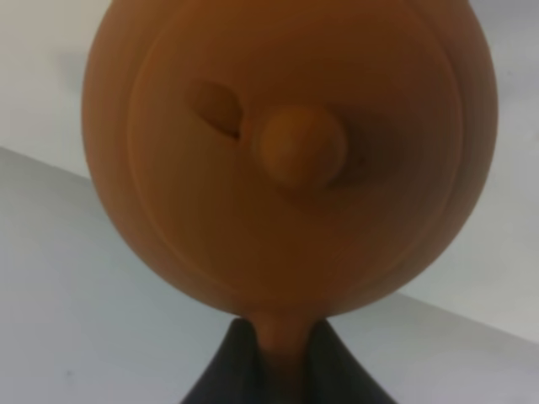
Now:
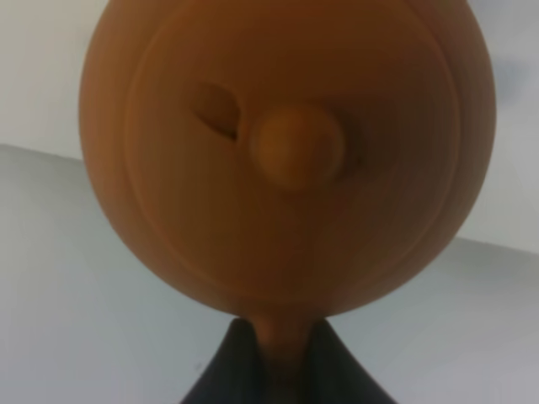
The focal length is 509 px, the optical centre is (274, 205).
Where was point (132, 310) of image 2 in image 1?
[4, 304]
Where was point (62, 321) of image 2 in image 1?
out of view
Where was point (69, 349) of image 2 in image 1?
out of view
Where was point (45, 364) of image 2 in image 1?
out of view
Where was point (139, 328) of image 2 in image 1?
[9, 324]
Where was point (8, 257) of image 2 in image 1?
out of view
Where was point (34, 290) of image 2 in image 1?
out of view
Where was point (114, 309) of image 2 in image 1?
out of view
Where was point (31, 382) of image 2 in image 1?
out of view
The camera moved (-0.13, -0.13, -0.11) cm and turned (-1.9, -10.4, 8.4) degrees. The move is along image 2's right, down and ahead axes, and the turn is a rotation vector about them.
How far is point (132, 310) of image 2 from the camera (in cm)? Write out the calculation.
Same point in image 1: (4, 304)
Lens distortion: small
Corrected for the turn = (4, 304) rotated by (1.9, 10.4, -8.4) degrees = (128, 309)
Shift in x = 128 - 132 = -4 px, too small to triangulate
Estimated depth ~ 38.7 cm
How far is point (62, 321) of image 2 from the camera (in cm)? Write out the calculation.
Same point in image 1: out of view, so can't triangulate
Estimated depth ~ 37.6 cm
